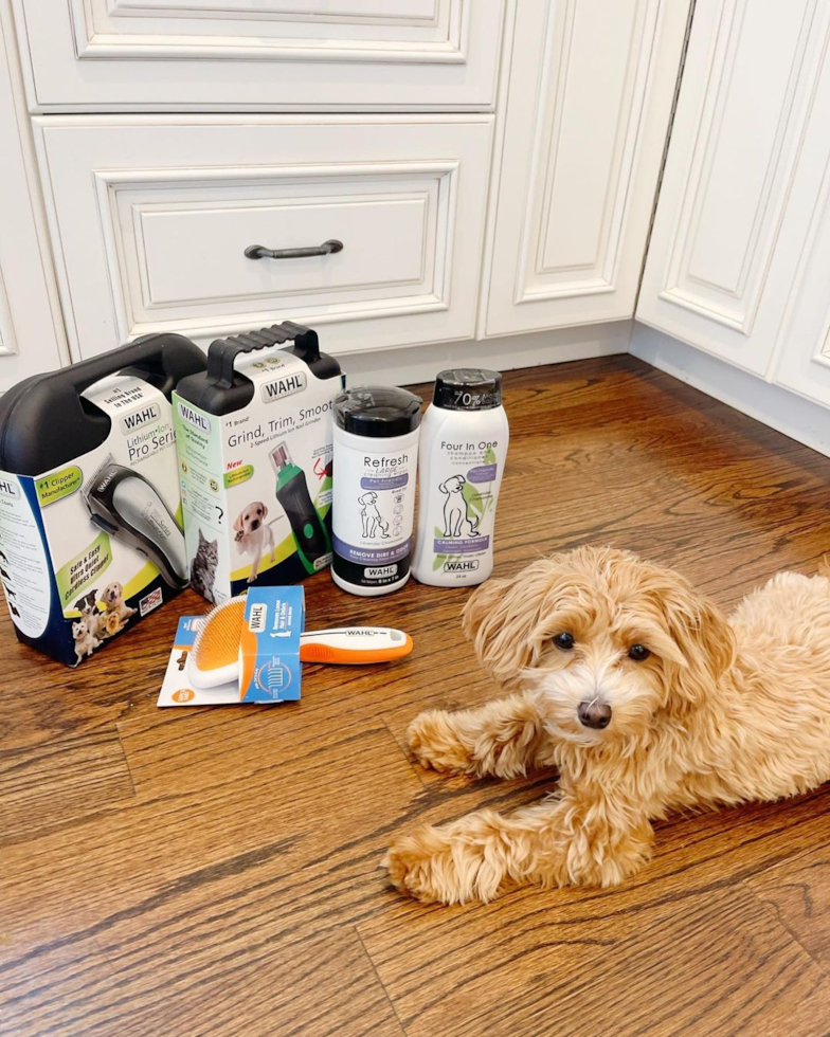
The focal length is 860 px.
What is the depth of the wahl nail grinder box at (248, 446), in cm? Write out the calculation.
Opposite edges: (253, 330), (276, 584)
Actual span parallel to the image plane ≈ 30.2 cm
Apparent span = √((276 − 253)² + (584 − 330)²) = 255 px
Depth = focal length × actual span ÷ apparent span = 860 × 30.2 ÷ 255 = 101.9 cm
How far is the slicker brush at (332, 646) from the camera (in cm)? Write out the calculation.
Opposite edges: (188, 679), (410, 637)
Actual span parallel to the image plane ≈ 25.6 cm
Apparent span = √((410 − 188)² + (679 − 637)²) = 226 px
Depth = focal length × actual span ÷ apparent span = 860 × 25.6 ÷ 226 = 97.4 cm
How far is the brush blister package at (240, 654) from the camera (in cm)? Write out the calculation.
Opposite edges: (166, 666), (301, 665)
Actual span parallel to the image plane ≈ 14.6 cm
Apparent span = √((301 − 166)² + (666 − 665)²) = 135 px
Depth = focal length × actual span ÷ apparent span = 860 × 14.6 ÷ 135 = 93.0 cm
